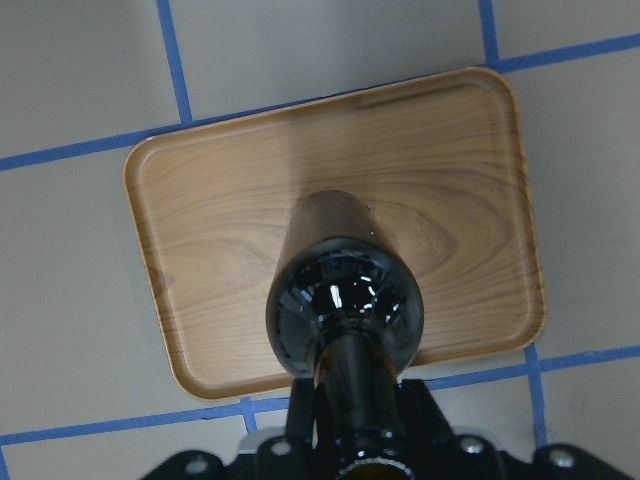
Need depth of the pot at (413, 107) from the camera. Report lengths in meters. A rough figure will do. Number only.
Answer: pot not found
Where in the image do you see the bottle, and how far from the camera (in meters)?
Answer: (346, 311), 0.18 metres
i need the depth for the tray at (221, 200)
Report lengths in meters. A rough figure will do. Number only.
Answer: 0.38
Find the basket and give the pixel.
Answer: not in the image
